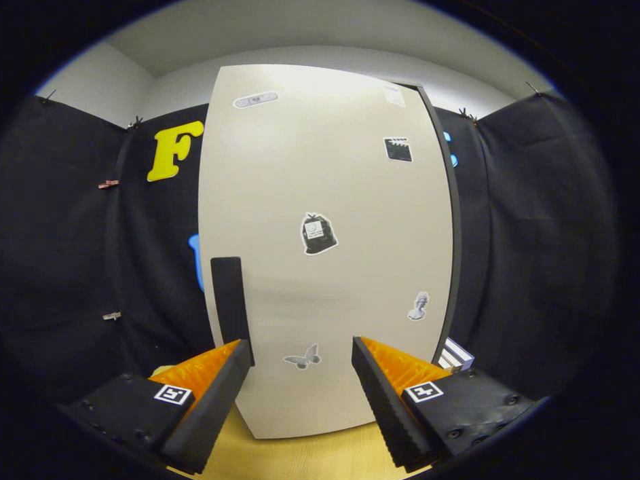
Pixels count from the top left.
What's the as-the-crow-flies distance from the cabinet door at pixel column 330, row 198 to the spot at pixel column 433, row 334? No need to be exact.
Taking depth into account, the cabinet door at pixel column 330, row 198 and the spot at pixel column 433, row 334 are 0.31 m apart.
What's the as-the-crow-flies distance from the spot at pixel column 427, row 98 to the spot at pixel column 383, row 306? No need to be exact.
Taking depth into account, the spot at pixel column 427, row 98 and the spot at pixel column 383, row 306 are 0.45 m apart.
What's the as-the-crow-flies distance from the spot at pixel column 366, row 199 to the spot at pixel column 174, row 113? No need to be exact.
Taking depth into account, the spot at pixel column 366, row 199 and the spot at pixel column 174, row 113 are 1.10 m apart.
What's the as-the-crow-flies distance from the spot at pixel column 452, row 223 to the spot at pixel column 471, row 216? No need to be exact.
Taking depth into account, the spot at pixel column 452, row 223 and the spot at pixel column 471, row 216 are 0.74 m apart.
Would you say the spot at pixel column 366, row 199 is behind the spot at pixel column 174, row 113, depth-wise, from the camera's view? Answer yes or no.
No
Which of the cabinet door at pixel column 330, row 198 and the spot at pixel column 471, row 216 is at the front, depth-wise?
Measured from the camera, the closer of the cabinet door at pixel column 330, row 198 and the spot at pixel column 471, row 216 is the cabinet door at pixel column 330, row 198.
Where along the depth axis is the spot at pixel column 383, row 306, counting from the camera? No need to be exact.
The spot at pixel column 383, row 306 sits 0.31 m from the camera.
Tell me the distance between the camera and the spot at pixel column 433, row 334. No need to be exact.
The spot at pixel column 433, row 334 lies at roughly 0.32 m from the camera.
